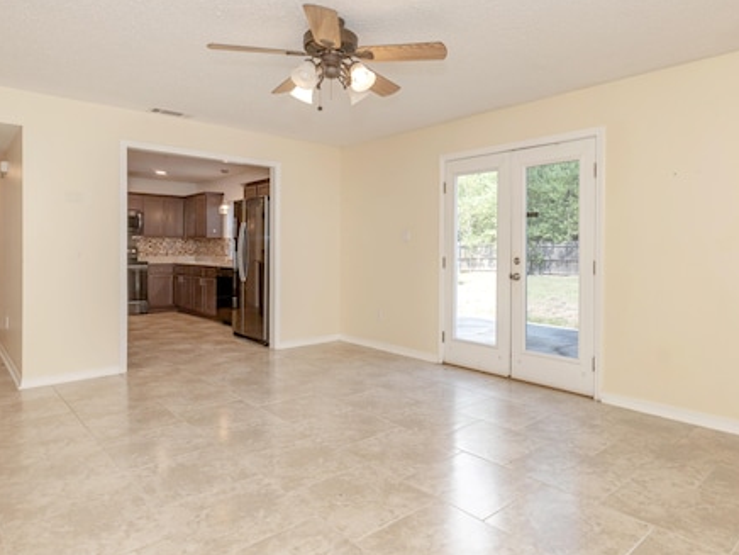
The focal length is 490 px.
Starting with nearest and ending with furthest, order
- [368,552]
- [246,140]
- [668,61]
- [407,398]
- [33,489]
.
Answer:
[368,552] → [33,489] → [668,61] → [407,398] → [246,140]

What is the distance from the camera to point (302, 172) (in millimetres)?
6322

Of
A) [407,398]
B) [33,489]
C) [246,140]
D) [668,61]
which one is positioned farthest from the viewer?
[246,140]

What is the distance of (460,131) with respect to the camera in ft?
16.7

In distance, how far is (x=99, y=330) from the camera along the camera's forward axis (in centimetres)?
491

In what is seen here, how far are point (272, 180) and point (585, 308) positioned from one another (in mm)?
3925

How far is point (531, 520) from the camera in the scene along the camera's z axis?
229 centimetres

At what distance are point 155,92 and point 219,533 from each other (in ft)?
12.0

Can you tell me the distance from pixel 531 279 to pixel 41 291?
4463 mm

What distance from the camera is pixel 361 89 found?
2.81 m

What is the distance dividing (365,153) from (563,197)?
2841mm

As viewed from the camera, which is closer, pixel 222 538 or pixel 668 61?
pixel 222 538

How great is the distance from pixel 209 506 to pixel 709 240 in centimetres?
360

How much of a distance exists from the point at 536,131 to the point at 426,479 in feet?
10.5

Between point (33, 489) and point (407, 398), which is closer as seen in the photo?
point (33, 489)

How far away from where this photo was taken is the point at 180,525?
7.50 ft

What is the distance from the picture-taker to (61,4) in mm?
2751

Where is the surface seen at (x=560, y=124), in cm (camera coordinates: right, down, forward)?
(168, -134, 421)

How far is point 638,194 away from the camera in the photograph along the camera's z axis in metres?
3.76

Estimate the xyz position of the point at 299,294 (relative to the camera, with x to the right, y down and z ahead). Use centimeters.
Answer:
(-89, 21, 639)

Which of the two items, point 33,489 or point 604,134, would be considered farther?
point 604,134

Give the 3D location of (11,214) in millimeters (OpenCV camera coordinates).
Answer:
(-3720, -662, 5260)

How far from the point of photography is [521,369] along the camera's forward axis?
15.2 feet
